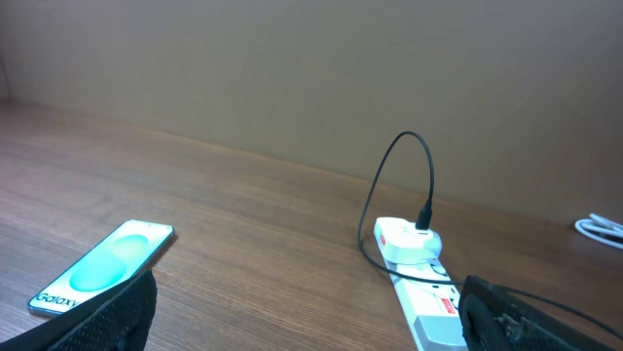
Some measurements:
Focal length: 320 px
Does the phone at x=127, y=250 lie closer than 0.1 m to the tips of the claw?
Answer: no
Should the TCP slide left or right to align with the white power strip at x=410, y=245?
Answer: right
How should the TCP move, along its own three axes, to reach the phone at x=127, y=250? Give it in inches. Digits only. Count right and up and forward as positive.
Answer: -8.2, -6.1, 8.5
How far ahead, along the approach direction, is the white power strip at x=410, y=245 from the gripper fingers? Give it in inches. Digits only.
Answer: 8.6
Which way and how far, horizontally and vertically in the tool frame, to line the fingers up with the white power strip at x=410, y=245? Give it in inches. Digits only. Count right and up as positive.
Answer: 4.4, -5.8
